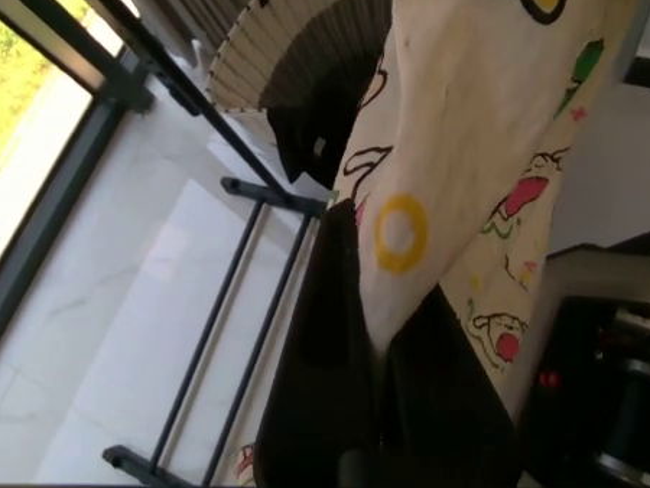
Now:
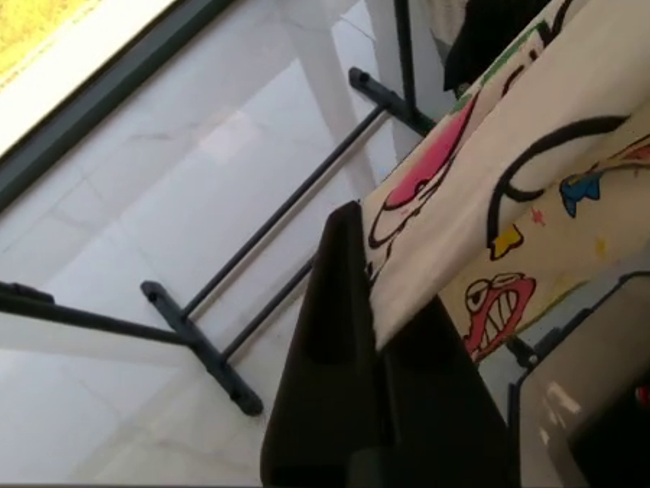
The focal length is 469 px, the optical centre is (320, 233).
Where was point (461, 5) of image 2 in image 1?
[265, 120]
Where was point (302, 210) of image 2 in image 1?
[226, 319]
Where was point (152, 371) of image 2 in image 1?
out of view
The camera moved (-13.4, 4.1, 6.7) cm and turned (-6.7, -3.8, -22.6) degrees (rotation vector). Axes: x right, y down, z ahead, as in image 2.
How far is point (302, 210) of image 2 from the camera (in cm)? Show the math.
Match in image 1: (226, 319)
Lens distortion: small
Corrected for the turn = (226, 319) rotated by (6.7, 3.8, 22.6) degrees = (243, 228)
Shift in x = 243 - 302 = -59 px
Pixels from centre = 243 - 320 = -77 px
Depth = (focal length * move right - pixels from centre * move ahead) / shift = (469 * (-13.4) - (-77) * 6.7) / (-59) = (-6284.6 - (-515.9)) / (-59) = -5768.7 / (-59) = 97.8 cm
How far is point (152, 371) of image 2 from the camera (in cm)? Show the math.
Match in image 1: out of view, so can't triangulate
Depth by eye ≈ 90.4 cm
